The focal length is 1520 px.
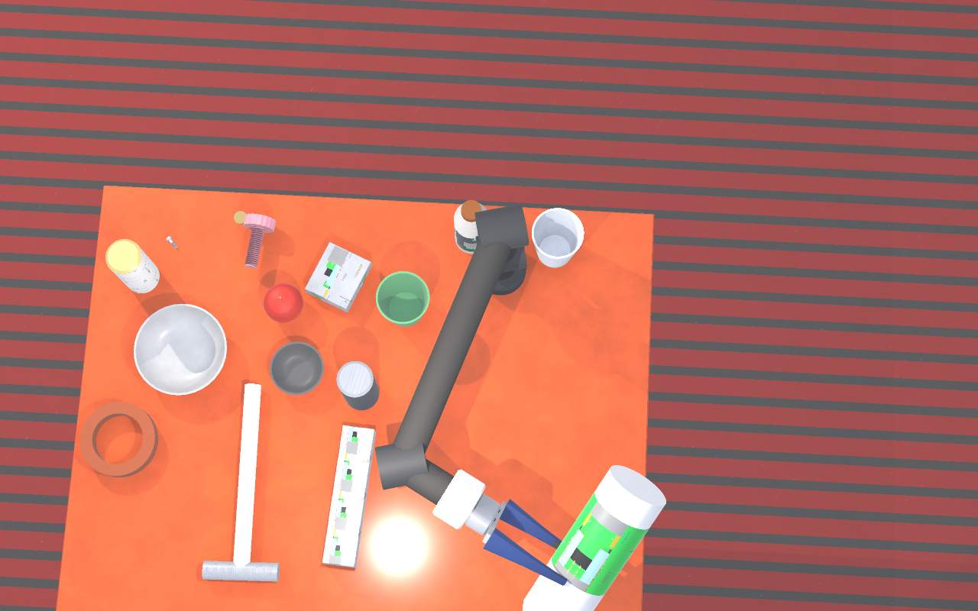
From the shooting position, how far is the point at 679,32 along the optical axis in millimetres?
3210

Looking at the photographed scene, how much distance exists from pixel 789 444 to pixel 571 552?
1.097 meters

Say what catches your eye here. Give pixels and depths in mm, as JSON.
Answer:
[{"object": "box", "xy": [349, 496], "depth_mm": 2237}]

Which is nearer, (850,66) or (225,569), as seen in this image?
(225,569)

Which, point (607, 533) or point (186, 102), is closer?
point (607, 533)

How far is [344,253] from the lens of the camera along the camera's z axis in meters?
2.327

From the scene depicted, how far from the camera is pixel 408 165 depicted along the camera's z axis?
3.145 meters

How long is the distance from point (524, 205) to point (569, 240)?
0.792 metres

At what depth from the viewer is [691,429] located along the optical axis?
3.027 metres

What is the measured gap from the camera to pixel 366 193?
3.131m

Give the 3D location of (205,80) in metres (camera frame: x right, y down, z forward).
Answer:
(-0.594, -0.472, 3.183)

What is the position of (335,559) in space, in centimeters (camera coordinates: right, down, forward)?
(-22.4, 37.2, 221.7)

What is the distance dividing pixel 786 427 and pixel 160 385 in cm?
132.6

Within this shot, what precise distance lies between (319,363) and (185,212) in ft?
1.072

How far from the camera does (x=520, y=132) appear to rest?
3.161 meters

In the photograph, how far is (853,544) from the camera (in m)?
2.979

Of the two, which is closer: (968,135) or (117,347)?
(117,347)

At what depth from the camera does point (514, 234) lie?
82.50 inches
